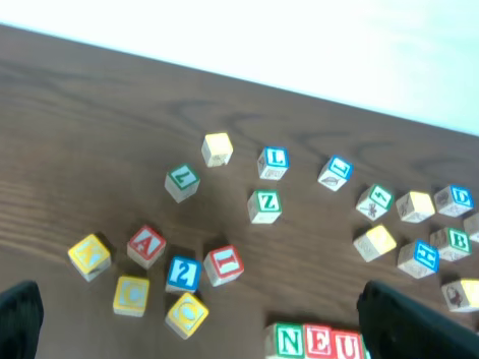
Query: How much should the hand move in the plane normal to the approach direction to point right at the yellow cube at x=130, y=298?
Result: left: 6.2 cm / down: 16.2 cm
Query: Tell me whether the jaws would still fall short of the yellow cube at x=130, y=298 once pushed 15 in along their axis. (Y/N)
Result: N
